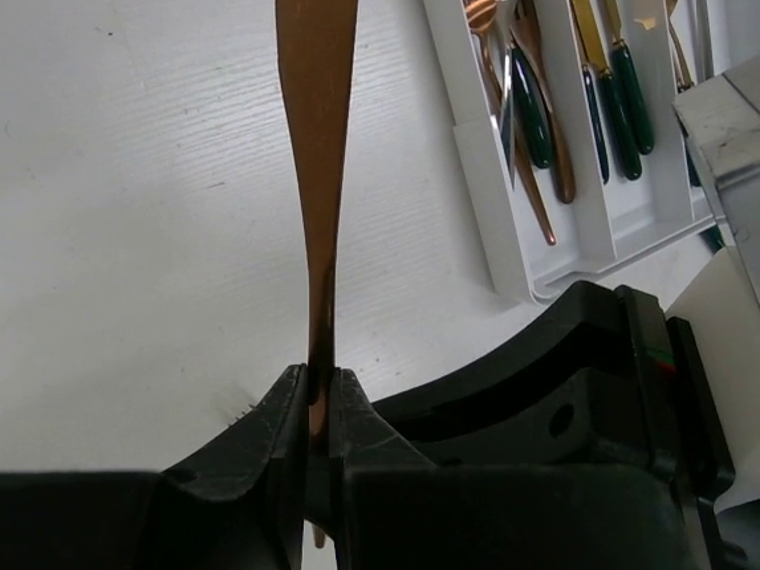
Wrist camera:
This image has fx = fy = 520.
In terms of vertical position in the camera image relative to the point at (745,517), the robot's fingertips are further up.
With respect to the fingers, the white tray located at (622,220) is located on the right.
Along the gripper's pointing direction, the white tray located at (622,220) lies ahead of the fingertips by 9.4 inches.
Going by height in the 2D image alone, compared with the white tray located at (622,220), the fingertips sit lower.
